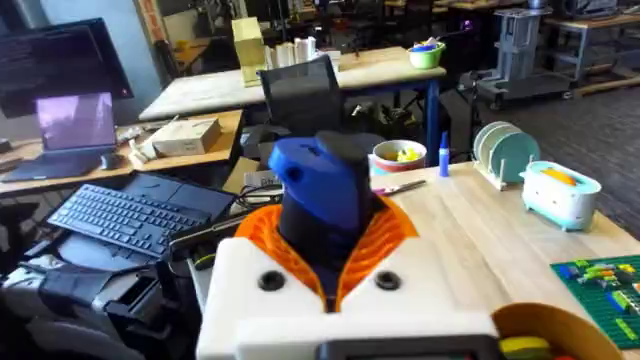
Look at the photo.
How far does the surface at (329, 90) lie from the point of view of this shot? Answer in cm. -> 189.7 cm
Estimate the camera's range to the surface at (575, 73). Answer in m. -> 3.335 m
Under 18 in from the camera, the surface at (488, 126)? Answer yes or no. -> No
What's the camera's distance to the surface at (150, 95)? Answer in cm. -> 274.6 cm
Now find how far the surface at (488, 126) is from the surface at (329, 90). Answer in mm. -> 1102 mm
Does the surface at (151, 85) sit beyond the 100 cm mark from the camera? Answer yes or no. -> Yes
